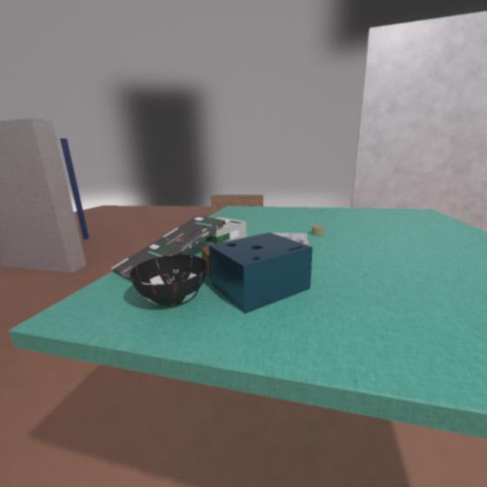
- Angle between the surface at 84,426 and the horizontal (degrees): 0
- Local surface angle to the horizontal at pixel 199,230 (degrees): 16
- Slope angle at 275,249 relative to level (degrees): 0
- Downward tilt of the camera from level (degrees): 18
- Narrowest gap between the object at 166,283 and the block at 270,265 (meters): 0.012
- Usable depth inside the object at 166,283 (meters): 0.043
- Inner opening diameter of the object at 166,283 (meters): 0.110
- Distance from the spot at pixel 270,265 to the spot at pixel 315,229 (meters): 0.380
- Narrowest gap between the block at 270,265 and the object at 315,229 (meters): 0.253
